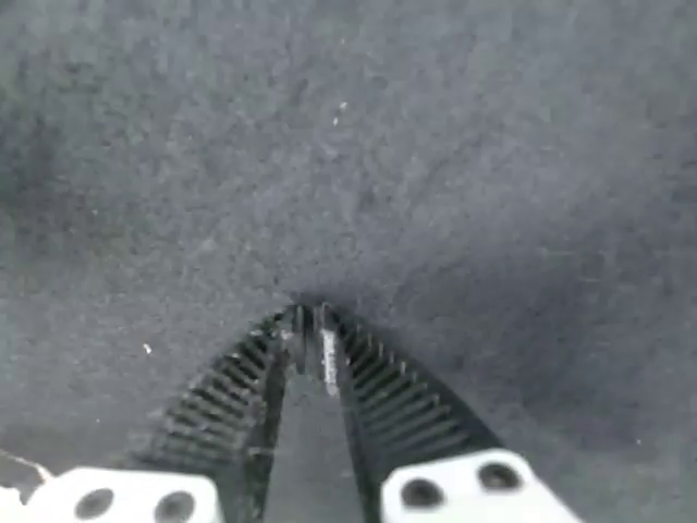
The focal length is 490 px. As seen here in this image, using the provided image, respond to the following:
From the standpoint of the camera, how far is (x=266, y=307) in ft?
0.398

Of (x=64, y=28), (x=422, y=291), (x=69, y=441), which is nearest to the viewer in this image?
(x=64, y=28)

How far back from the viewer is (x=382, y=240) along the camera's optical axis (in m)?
0.111

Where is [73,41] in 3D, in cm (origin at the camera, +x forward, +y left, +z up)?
(9.5, 5.2, 4.1)

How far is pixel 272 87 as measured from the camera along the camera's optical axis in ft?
0.318

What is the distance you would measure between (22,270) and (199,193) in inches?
2.02

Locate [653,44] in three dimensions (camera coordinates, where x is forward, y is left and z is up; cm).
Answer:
(8.9, -5.6, 3.8)

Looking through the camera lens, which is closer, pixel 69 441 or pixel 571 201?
pixel 571 201

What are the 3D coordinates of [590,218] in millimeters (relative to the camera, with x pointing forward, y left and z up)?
(105, -53, 8)

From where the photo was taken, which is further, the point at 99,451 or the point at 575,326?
the point at 99,451

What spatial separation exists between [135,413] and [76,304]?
0.037m

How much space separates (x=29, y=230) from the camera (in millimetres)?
115

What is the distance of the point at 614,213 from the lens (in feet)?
0.342

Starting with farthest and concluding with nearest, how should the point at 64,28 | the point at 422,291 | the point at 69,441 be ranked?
the point at 69,441, the point at 422,291, the point at 64,28

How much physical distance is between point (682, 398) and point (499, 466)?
7.8 centimetres

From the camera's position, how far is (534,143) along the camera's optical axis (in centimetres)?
9.9

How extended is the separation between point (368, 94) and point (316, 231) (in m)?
0.032

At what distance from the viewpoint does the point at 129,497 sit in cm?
7.3

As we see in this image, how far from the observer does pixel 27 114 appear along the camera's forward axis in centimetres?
10.2

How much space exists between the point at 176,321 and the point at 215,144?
4.8cm

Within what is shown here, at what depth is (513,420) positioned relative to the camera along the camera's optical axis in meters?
0.133

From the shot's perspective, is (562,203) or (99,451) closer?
(562,203)

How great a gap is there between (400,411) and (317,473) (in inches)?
2.75
